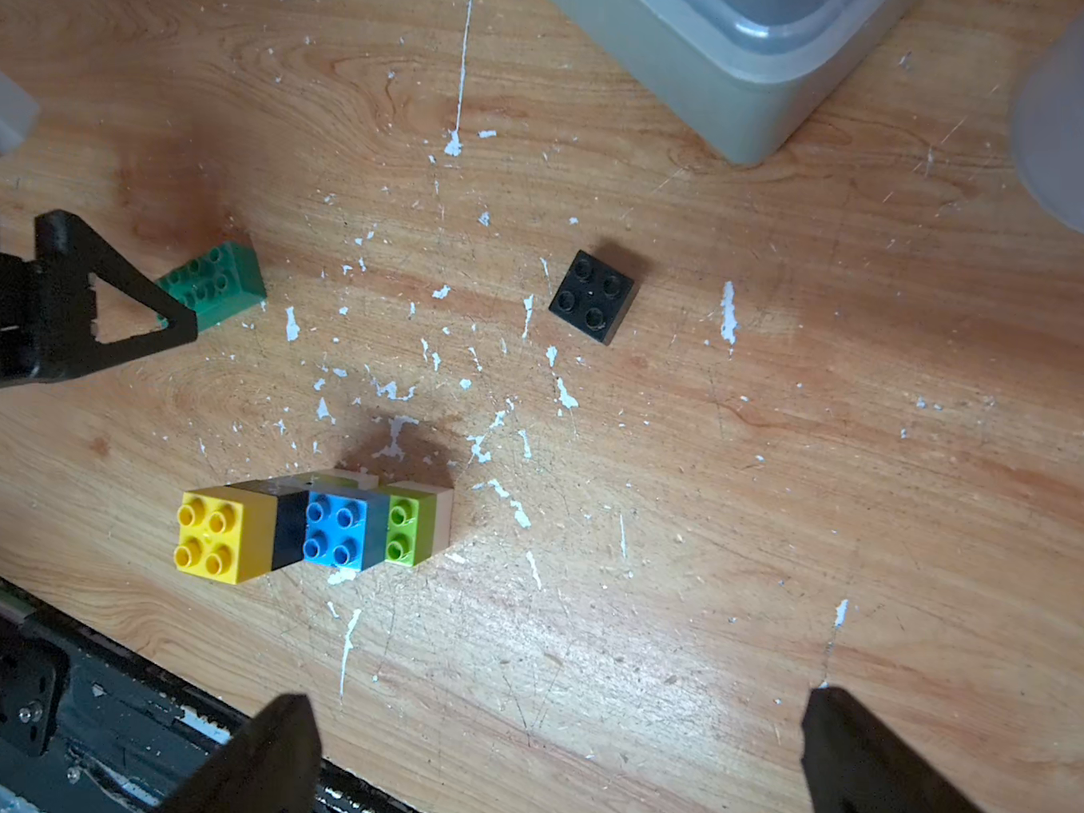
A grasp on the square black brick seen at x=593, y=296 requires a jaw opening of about 3.4 centimetres.
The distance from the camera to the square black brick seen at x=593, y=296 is 25.9 centimetres.
